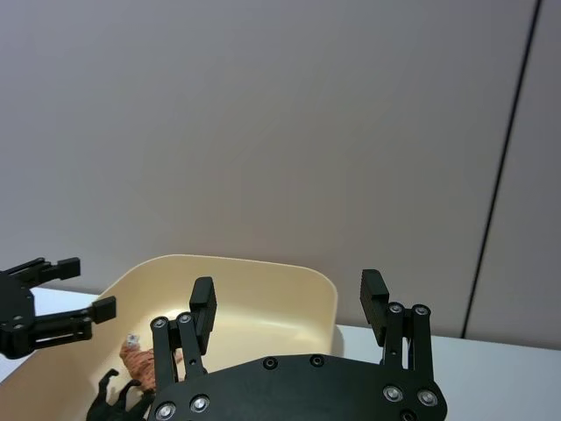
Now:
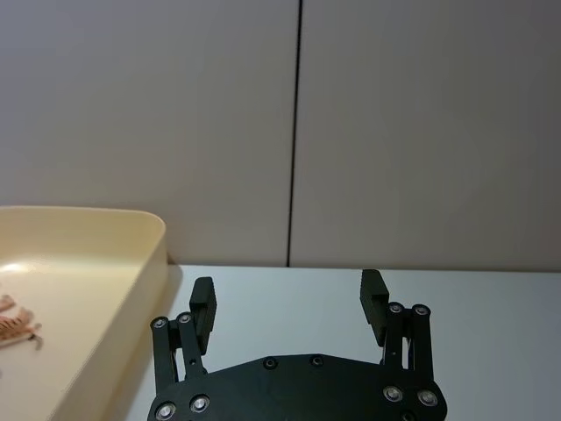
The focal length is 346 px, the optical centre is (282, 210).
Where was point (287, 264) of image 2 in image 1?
[463, 335]
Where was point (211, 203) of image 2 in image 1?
[382, 262]
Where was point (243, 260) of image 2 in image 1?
hidden
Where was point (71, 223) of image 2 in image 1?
[233, 275]
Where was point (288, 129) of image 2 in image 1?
[492, 183]
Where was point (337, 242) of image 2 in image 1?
[533, 315]
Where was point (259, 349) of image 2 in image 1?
out of view
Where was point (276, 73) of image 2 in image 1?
[487, 119]
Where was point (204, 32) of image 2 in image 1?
[405, 78]
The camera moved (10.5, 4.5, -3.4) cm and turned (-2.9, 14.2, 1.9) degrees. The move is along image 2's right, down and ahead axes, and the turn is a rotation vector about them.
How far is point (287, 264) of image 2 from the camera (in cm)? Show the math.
Match in image 1: (463, 335)
Lens distortion: small
Corrected for the turn = (463, 335) rotated by (2.9, -14.2, -1.9) degrees = (366, 301)
Disparity in x = 366 - 287 = 79 px
Pixels from centre = 366 - 282 = 84 px
Depth = (focal length * move right - pixels from centre * move ahead) / disparity = (346 * 10.5 - 84 * (-3.4)) / 79 = (3633 - (-285.6)) / 79 = 3918.6 / 79 = 49.6 cm
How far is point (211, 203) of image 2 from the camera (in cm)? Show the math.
Match in image 1: (382, 262)
Lens distortion: small
Corrected for the turn = (382, 262) rotated by (2.9, -14.2, -1.9) degrees = (295, 241)
Disparity in x = 295 - 211 = 84 px
Pixels from centre = 295 - 282 = 13 px
Depth = (focal length * move right - pixels from centre * move ahead) / disparity = (346 * 10.5 - 13 * (-3.4)) / 84 = (3633 - (-44.2)) / 84 = 3677.2 / 84 = 43.8 cm
